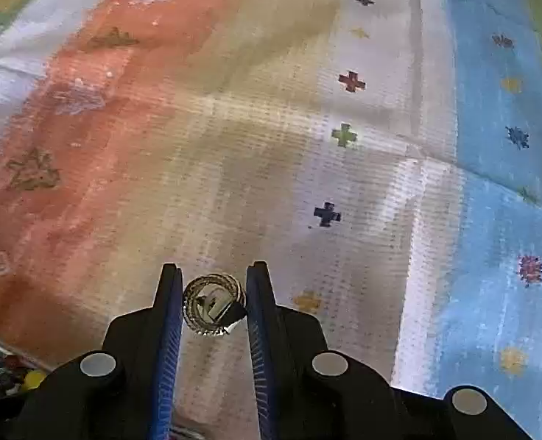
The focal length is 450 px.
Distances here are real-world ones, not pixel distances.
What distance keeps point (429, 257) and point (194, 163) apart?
157mm

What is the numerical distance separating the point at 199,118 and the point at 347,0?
19.3cm

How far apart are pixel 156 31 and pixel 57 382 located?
328 mm

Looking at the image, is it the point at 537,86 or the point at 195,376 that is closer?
the point at 195,376

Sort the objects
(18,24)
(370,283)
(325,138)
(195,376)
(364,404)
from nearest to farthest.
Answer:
(364,404)
(195,376)
(370,283)
(325,138)
(18,24)

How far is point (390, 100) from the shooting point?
316mm

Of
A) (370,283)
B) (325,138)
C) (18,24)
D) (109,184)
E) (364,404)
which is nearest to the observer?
(364,404)

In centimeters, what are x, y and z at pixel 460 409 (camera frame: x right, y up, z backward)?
(3.4, -3.4, -7.0)

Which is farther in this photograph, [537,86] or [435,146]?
[537,86]

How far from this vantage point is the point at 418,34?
36.0cm

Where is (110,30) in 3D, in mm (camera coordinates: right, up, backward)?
(-131, 156, -335)

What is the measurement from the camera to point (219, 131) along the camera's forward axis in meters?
0.295

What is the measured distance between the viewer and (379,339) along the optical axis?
0.234 metres

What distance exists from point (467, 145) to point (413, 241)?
0.316 feet

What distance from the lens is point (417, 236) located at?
266 millimetres

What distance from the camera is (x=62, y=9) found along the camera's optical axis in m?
0.343

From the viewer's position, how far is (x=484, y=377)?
0.231 meters

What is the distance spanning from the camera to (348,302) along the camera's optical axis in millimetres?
244

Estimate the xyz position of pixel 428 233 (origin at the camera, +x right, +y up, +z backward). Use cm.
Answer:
(9.7, -1.0, -26.8)

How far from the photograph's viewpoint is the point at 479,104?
1.075 feet

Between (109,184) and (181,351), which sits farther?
(109,184)

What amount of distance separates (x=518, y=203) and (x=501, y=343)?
0.101 meters

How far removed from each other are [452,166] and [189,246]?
0.178m
